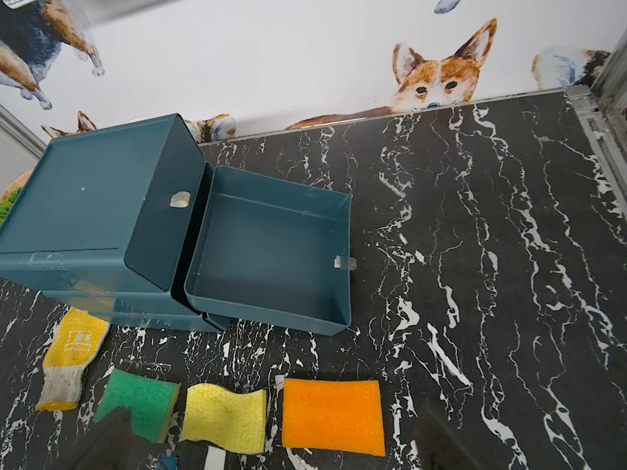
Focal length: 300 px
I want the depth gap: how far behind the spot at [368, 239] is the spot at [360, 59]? My estimate is 74 millimetres.
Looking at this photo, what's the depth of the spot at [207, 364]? About 416 millimetres.
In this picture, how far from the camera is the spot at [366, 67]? It's 561 millimetres away.
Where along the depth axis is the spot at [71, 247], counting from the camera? It's about 272 millimetres away.
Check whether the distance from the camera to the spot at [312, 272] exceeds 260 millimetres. Yes.
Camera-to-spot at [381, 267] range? I'd estimate 448 millimetres.
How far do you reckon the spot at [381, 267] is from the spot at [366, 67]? Around 339 millimetres.
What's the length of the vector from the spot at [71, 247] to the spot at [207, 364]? ~238 millimetres
